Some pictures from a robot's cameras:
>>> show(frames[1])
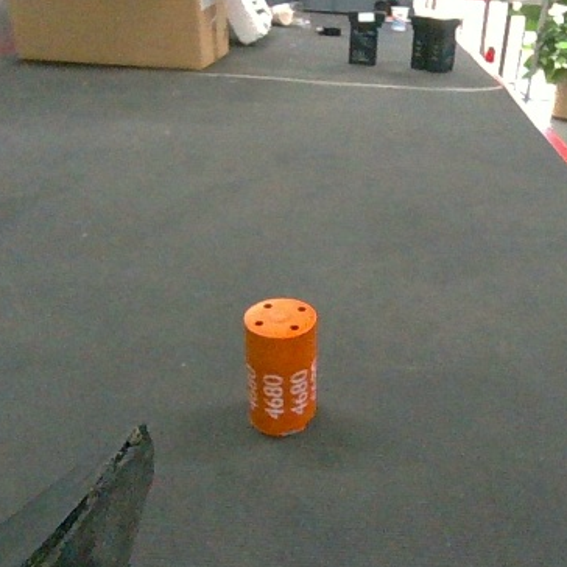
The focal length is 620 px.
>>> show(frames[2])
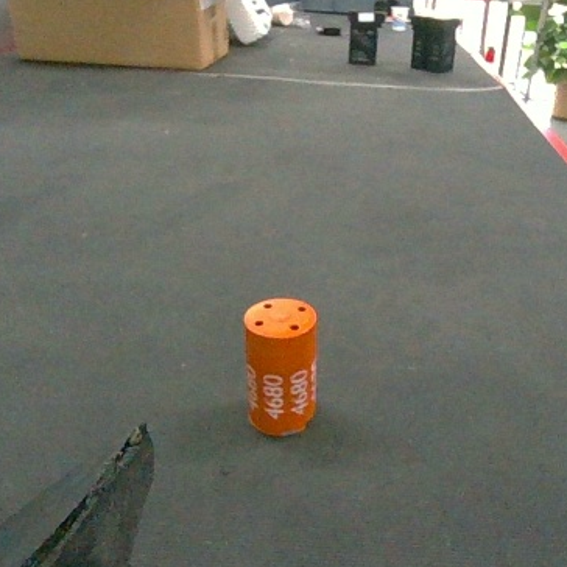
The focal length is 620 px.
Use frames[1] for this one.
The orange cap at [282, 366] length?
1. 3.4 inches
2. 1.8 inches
1.

